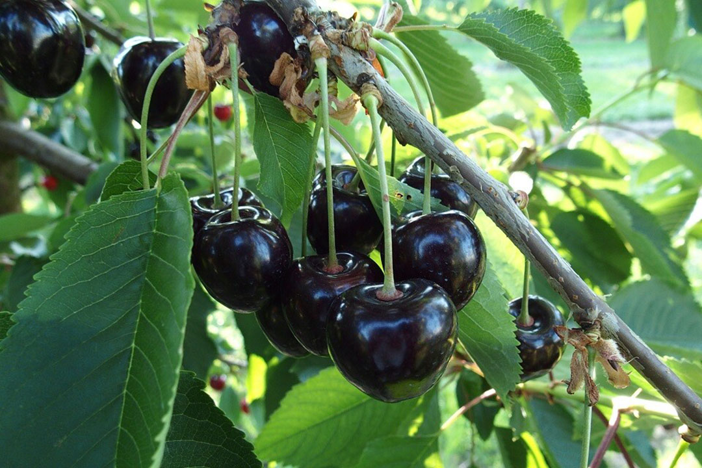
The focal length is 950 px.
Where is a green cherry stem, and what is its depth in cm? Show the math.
Pixel: (327, 168)
Edge pixels: (321, 56), (333, 272)
Size in pixels = √((333 - 321)² + (272 - 56)²) = 216 px
Real size ≈ 4.4 cm
Depth = focal length × real size / size in pixels = 950 × 4.4 / 216 = 19.4 cm
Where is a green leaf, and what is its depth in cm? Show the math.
Pixel: (492, 335)
Edge pixels: (488, 262), (506, 403)
Size in pixels = √((506 - 488)² + (403 - 262)²) = 142 px
Real size ≈ 3.2 cm
Depth = focal length × real size / size in pixels = 950 × 3.2 / 142 = 21.4 cm
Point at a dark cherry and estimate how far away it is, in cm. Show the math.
Pixel: (393, 338)
Edge pixels: (330, 350), (456, 328)
Size in pixels = √((456 - 330)² + (350 - 328)²) = 128 px
Real size ≈ 2.4 cm
Depth = focal length × real size / size in pixels = 950 × 2.4 / 128 = 17.8 cm
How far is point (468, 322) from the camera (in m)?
0.22
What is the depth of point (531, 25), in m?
0.23
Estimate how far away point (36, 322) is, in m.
0.18
